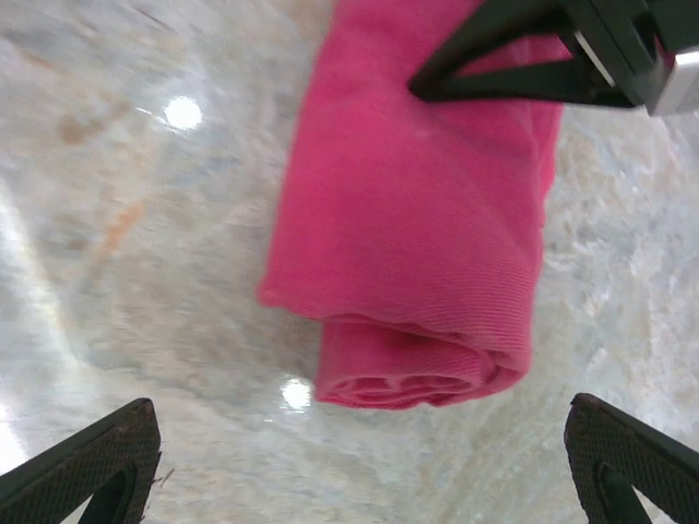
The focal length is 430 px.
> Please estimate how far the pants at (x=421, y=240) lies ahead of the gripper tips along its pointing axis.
Looks like 6.4 centimeters.
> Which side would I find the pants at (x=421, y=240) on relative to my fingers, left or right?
Right!
